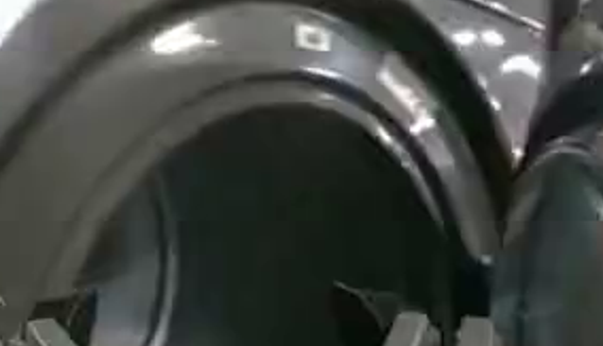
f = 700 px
From where the picture was taken, point <130, 240> is about 16.6 inches away.
In this image, the depth of point <224, 177> is roughly 18.8 inches.
The Euclidean distance from point <130, 240> to point <470, 209> measures 13.1 inches.
Taking point <285, 132> as the reference, point <487, 94> is farther away by 5.3 inches.
The distance from point <285, 132> to point <487, 94> is 8.7 inches.
Measured from the camera, point <264, 71> is 18.7 inches away.
The 3D distance between point <264, 71> and point <224, 177> comes to 3.0 inches.
Between point <470, 209> and point <204, 124>, the one closer to the camera is point <204, 124>.
